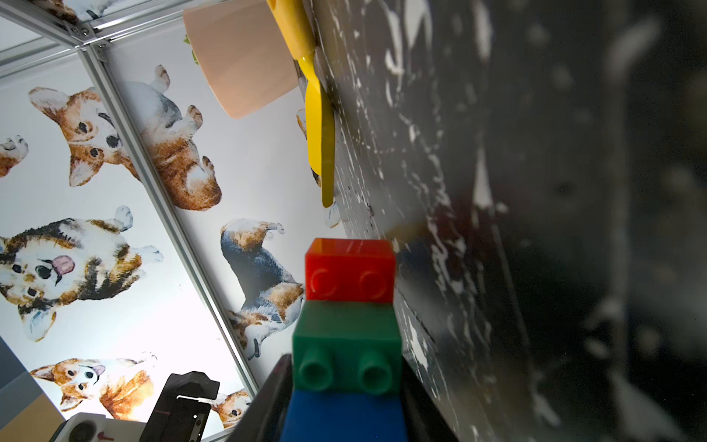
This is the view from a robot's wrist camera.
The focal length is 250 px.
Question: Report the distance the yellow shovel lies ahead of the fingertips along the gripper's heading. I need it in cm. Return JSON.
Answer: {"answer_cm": 12.5}

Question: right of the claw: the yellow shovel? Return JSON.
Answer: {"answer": false}

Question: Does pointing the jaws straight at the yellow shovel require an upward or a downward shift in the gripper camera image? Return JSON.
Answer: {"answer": "up"}

